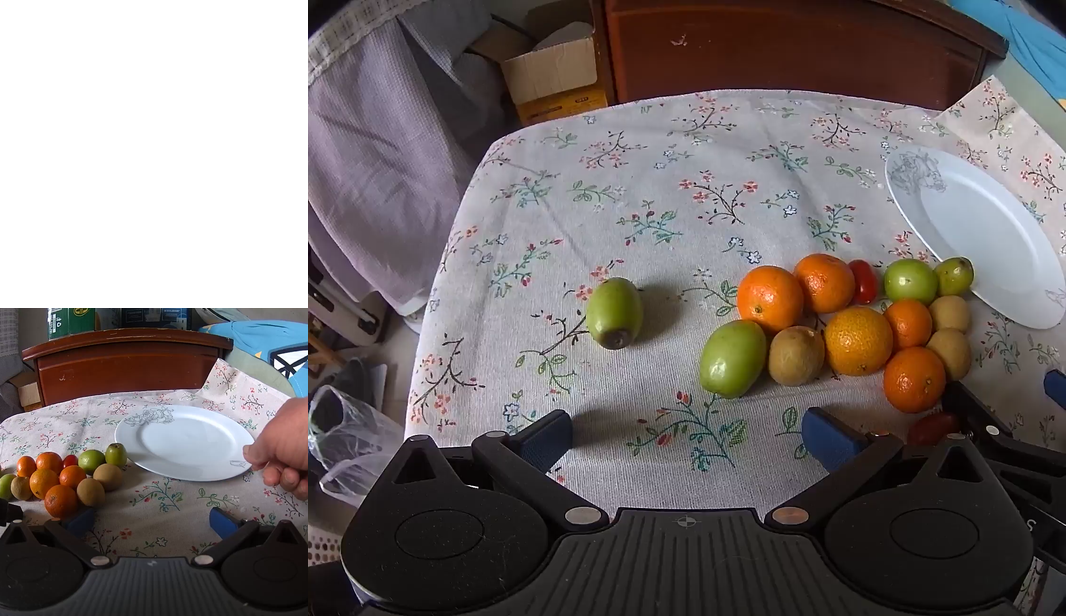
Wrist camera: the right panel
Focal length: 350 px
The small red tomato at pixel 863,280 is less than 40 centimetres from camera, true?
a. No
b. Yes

b

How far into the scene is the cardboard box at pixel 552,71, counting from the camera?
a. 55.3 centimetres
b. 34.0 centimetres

b

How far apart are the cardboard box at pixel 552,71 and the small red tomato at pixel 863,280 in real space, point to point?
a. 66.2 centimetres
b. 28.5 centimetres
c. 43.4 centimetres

c

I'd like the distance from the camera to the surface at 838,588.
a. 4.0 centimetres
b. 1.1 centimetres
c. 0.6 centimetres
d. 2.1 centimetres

a

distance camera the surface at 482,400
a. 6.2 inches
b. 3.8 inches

a

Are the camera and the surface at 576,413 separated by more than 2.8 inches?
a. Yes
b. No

a

